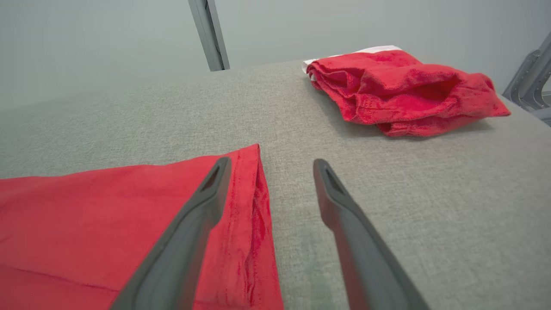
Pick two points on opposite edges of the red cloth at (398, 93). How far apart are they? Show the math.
Real size ≈ 14.8 cm
Edges: (327, 93), (495, 93)
Apparent size = 495 - 327 = 168 px
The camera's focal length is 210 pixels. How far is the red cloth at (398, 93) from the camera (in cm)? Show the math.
Distance = focal length * real size / apparent size = 210 * 14.8 / 168 = 18.5 cm
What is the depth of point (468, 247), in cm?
12.9
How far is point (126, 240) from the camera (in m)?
0.149
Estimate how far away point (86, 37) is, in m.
0.563
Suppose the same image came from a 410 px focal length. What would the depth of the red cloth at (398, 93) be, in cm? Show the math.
Distance = focal length * real size / apparent size = 410 * 14.8 / 168 = 36.1 cm
